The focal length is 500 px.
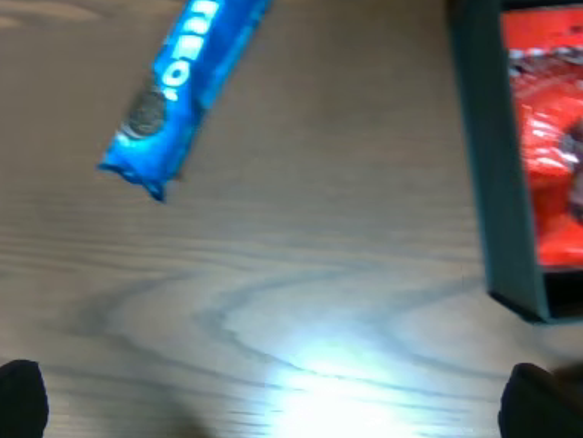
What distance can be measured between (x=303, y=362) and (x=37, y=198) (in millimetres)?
224

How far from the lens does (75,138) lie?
348mm

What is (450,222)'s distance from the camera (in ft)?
1.080

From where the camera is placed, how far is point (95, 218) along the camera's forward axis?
350 millimetres

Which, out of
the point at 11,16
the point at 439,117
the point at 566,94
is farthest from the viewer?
the point at 11,16

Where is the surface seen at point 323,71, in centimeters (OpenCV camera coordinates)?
(2.1, -9.8, 33.2)

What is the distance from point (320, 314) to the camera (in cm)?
33.9

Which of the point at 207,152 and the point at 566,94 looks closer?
the point at 566,94

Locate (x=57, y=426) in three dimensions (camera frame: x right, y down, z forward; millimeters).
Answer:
(-173, 154, 359)

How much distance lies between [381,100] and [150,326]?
0.223m

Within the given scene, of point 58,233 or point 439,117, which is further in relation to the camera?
point 58,233

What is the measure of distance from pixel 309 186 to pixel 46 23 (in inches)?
8.77

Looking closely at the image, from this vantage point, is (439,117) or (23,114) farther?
(23,114)

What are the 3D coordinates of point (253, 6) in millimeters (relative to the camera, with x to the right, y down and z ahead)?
(-24, -132, 308)

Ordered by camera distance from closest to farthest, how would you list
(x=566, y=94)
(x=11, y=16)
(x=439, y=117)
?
1. (x=566, y=94)
2. (x=439, y=117)
3. (x=11, y=16)

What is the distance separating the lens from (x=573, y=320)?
9.80 inches

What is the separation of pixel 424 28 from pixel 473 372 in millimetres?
227

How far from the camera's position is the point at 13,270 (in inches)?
14.05

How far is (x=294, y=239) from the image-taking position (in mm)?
338

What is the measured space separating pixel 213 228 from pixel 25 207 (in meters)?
0.142

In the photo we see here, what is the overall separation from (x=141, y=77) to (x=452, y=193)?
0.226 m

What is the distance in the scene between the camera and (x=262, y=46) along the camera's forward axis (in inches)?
13.16

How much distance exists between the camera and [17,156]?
353 millimetres
